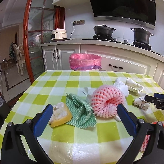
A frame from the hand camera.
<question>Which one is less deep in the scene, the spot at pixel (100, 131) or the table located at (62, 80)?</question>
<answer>The spot at pixel (100, 131).</answer>
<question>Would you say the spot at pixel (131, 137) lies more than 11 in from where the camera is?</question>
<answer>No.</answer>
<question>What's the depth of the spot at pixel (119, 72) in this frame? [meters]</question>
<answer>Roughly 0.478 m.</answer>
